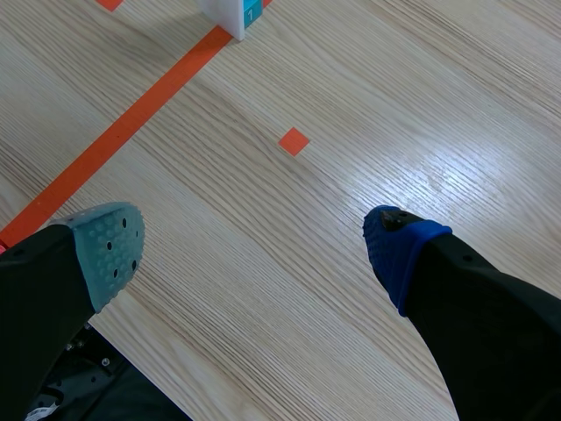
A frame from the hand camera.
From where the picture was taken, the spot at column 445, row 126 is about thirty centimetres away.
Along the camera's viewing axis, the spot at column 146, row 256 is twenty-seven centimetres out.
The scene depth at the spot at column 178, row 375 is twenty-five centimetres.
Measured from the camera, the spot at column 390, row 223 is ten centimetres away.
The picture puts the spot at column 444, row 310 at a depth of nine centimetres.
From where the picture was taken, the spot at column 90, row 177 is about twenty-eight centimetres away.
